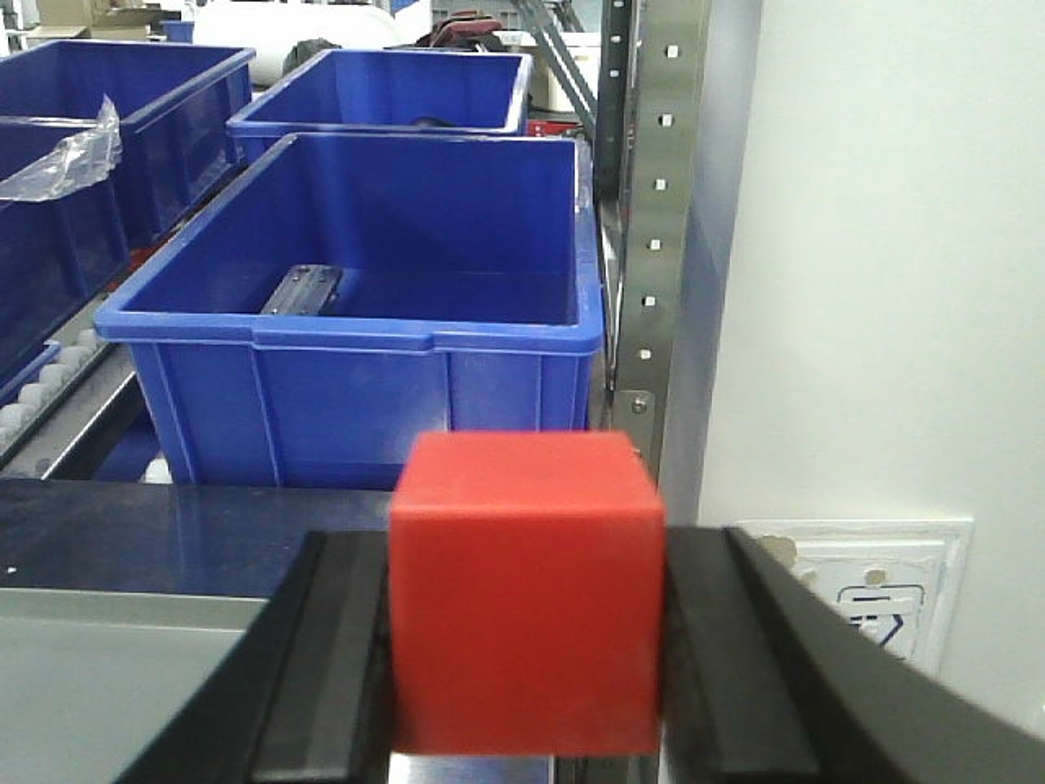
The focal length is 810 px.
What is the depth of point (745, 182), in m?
0.70
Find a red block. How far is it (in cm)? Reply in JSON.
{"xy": [528, 538], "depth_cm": 9.7}
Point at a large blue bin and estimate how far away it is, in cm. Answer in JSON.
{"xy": [404, 90], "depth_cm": 129.0}
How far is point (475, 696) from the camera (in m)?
0.10
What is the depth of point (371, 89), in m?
1.29
